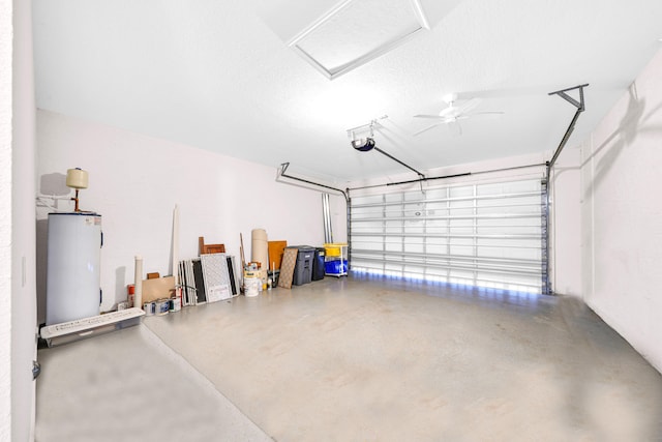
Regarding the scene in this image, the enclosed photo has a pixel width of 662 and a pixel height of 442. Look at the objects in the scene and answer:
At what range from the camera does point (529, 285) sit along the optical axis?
469 cm

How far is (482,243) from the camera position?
516 centimetres

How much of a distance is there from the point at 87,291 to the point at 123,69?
8.09ft

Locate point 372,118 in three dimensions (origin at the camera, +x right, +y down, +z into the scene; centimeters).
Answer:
(57, -140, 325)

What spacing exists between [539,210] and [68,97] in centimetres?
743

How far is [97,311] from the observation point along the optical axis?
112 inches

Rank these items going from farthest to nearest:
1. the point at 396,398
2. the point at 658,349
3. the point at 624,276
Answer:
the point at 624,276
the point at 658,349
the point at 396,398

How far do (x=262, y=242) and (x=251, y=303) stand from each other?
1.43 m

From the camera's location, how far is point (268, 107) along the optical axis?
295cm

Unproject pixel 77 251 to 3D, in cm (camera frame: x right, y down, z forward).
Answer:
(-290, 34, 271)

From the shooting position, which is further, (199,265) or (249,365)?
(199,265)

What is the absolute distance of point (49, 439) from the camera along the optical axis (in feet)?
4.68

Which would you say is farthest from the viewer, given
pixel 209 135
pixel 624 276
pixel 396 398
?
pixel 209 135

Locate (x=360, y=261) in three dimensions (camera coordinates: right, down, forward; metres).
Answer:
(0.88, 1.21, 7.11)

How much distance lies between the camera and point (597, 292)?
11.6 ft

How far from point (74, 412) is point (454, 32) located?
3875mm

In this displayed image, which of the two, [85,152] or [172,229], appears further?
[172,229]

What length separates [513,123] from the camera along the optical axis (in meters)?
3.42

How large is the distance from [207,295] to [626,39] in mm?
5649

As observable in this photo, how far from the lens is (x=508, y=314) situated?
3.45m

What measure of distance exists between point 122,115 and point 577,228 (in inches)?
295

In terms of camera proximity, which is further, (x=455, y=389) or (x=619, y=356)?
(x=619, y=356)

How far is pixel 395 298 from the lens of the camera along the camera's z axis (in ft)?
13.9
